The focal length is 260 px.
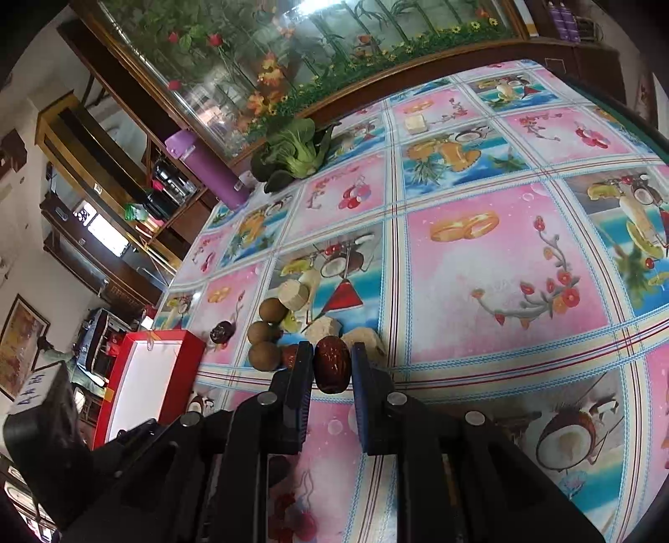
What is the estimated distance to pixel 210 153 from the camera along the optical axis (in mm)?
437

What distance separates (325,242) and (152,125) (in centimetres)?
167.2

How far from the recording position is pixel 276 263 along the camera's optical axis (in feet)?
0.887

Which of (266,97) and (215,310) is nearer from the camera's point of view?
(215,310)

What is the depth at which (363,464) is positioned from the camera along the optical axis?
4.36 inches

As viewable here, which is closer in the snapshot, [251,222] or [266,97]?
[251,222]

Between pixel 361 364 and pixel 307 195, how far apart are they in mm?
286

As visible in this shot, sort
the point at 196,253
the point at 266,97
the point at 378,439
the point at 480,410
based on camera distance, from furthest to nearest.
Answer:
the point at 266,97, the point at 196,253, the point at 480,410, the point at 378,439

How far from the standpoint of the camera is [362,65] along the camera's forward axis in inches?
34.07

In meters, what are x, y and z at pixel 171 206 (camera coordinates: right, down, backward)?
(-1.117, -0.533, -1.493)

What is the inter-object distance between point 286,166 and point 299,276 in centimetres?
22.4

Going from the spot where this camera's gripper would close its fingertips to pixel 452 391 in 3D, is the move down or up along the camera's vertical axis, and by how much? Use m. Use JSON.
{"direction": "down", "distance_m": 0.019}

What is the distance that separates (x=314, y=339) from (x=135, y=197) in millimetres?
2294

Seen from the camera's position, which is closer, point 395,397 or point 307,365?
point 395,397

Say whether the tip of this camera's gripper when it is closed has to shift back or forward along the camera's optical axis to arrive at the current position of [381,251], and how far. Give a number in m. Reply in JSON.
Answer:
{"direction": "forward", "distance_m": 0.068}

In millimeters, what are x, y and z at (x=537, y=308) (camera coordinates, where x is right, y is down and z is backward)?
(112, 14, -107)

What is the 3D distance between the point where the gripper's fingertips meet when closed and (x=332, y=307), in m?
0.065

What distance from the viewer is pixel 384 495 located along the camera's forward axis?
0.094 meters

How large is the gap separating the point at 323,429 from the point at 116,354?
177.44 inches

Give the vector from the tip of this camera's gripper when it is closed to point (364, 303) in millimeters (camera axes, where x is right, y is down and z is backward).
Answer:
(22, -22, -48)

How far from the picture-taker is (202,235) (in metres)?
0.506

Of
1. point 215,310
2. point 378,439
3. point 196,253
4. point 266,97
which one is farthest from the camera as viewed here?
point 266,97

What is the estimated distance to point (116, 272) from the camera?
8.771ft

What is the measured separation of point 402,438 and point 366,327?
0.091 metres

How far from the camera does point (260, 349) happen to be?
178mm

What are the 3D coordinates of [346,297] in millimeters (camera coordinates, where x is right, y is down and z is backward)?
(11, 11, -191)

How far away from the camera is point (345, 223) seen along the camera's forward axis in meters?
0.245
